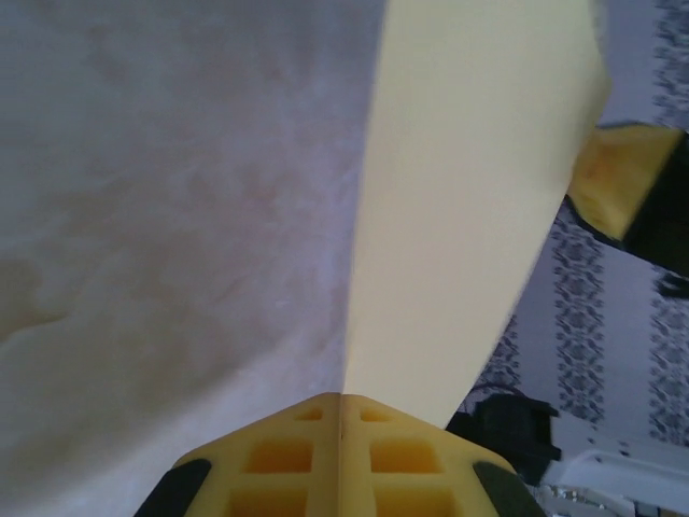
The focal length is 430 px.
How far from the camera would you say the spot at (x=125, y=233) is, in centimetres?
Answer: Roughly 17.5 cm.
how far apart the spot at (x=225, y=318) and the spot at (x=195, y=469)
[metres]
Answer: Just about 0.169 m.
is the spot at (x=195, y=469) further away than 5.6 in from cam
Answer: Nope.
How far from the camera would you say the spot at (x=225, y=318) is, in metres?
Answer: Its depth is about 0.227 m.
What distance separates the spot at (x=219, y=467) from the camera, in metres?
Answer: 0.063 m, roughly.
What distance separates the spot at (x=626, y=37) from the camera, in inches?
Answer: About 22.0 in from the camera.
